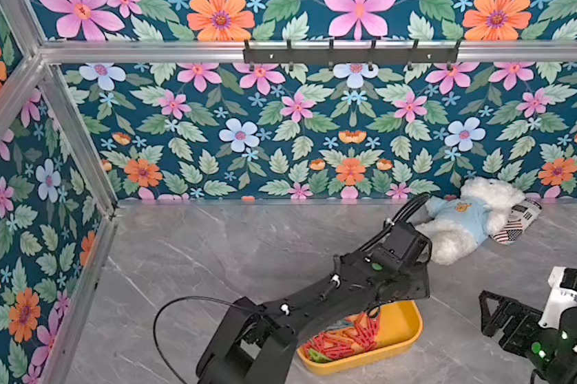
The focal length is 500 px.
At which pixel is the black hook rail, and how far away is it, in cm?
(257, 54), 93.4 cm
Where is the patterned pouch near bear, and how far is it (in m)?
(522, 214), 1.159 m
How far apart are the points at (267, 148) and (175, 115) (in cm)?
20.9
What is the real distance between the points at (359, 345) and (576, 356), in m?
0.462
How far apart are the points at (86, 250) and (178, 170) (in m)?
0.287
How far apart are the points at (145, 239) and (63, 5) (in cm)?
49.5
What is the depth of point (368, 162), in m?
1.177
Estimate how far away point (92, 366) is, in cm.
95.8
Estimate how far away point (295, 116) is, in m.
1.083
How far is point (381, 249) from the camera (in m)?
0.792
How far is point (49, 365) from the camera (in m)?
1.015
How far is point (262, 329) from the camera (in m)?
0.607
